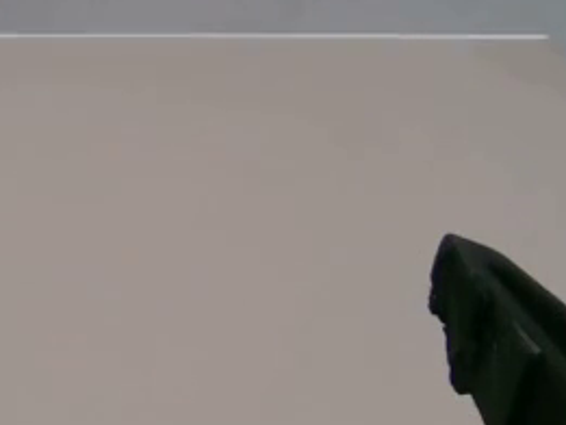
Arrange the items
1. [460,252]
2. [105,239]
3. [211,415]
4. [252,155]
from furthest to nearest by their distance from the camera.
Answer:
[252,155], [105,239], [211,415], [460,252]

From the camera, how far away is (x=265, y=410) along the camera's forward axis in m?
0.401

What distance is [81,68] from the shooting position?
2.273 ft

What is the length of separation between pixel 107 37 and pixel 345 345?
470 millimetres

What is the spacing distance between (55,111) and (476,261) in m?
0.559

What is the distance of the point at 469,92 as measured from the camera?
74.4 centimetres

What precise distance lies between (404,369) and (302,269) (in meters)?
0.099

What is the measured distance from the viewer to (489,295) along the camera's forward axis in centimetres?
11.8

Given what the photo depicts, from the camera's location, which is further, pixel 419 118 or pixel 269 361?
pixel 419 118

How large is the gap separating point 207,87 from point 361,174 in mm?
182

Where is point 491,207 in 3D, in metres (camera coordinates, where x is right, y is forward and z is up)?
(0.153, 0.593, 0.002)

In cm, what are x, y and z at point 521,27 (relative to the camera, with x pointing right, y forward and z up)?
(26.3, 91.6, 21.0)

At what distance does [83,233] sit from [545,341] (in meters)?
0.427

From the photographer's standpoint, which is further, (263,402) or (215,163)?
(215,163)

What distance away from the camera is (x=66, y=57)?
71.1cm

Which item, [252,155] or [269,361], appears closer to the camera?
[269,361]

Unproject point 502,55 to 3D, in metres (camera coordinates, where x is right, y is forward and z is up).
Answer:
(0.219, 0.823, 0.161)

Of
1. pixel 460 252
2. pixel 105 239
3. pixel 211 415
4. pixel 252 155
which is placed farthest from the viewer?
pixel 252 155

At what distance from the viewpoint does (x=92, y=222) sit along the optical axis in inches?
19.99

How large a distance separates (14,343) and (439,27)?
2.153ft

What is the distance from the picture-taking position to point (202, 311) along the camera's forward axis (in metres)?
0.454

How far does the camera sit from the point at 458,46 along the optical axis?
2.730 ft

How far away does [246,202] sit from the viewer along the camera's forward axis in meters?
0.554
